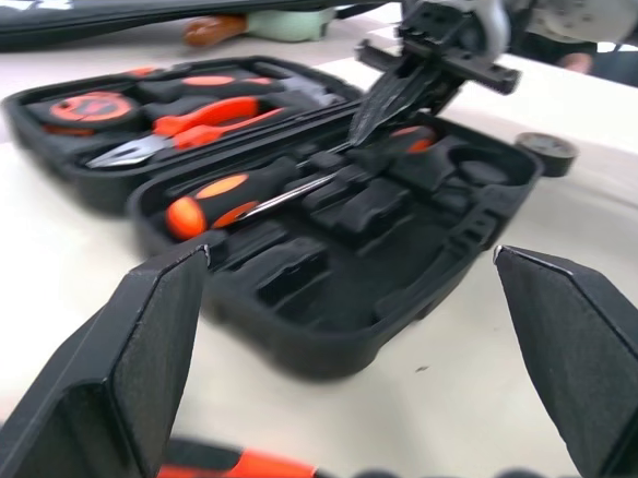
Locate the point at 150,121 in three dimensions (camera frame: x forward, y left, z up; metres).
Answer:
(0.287, 0.113, 0.079)

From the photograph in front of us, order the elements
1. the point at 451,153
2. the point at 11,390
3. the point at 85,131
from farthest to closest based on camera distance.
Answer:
the point at 451,153, the point at 85,131, the point at 11,390

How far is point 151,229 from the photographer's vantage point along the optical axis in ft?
0.587

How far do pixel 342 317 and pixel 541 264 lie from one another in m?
0.102

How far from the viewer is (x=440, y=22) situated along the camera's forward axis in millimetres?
262

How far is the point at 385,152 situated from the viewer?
0.282m

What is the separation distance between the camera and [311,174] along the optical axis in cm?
26.4

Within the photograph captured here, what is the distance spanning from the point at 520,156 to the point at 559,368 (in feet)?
0.831

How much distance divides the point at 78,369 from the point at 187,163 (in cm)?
19.0

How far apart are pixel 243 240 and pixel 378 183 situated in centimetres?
8.9

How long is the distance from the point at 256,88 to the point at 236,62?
75 mm

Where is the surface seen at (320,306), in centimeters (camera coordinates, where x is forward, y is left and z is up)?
(18.2, -0.1, -2.8)

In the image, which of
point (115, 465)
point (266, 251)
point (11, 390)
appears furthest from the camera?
point (266, 251)

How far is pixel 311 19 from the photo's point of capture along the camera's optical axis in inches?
23.55

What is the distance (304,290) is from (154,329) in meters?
0.120

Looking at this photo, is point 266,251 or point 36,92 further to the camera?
point 36,92

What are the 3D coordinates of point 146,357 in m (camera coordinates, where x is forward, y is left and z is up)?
(0.068, 0.027, -0.019)

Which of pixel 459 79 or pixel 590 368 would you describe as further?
pixel 459 79

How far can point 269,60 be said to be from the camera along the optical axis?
41.0cm

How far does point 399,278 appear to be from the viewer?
201mm

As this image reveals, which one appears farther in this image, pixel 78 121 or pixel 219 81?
pixel 219 81

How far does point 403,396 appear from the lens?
162mm

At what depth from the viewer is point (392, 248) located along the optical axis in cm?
22.2
